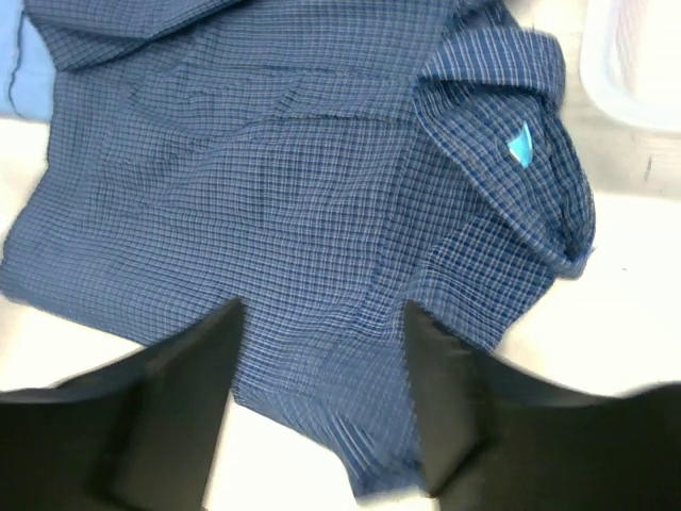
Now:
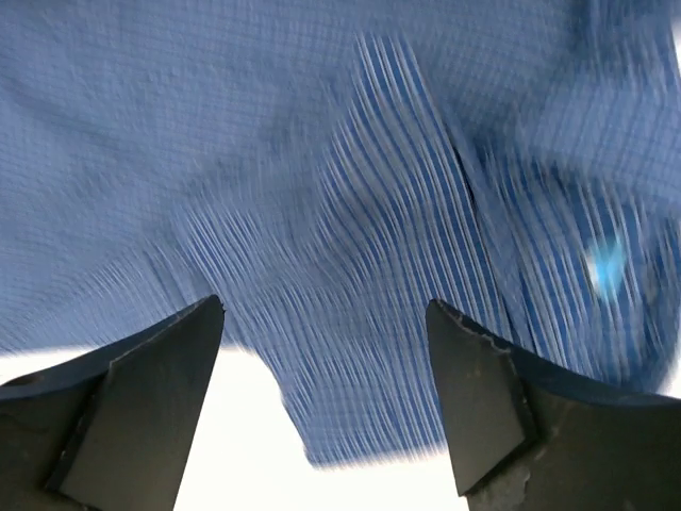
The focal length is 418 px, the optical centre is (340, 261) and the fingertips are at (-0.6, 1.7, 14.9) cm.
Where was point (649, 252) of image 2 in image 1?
[543, 131]
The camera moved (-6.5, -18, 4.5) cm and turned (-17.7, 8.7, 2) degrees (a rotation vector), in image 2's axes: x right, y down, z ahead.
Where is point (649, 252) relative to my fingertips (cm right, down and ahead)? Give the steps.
In image 1: (543, 131)
Lens distortion: small
With the camera's turn undone = (543, 131) rotated by (17.7, -8.7, -2) degrees = (487, -24)
Parallax in y = -24 − 252 = -276 px
Pixels from centre = -24 − 261 = -285 px
Depth = (focal length × move down − pixels from centre × move ahead) / parallax = (418 × (-18) − (-285) × 4.5) / (-276) = (-7524 − (-1282.5)) / (-276) = -6241.5 / (-276) = 22.6 cm
Right of the camera ≈ 16.9 cm
Down from the camera ≈ -0.5 cm
From the fingertips = (right, down, depth) − fingertips = (16.9, -0.5, 22.6) − (-0.6, 1.7, 14.9) = (17.5, -2.2, 7.7) cm
Between the fingers? no
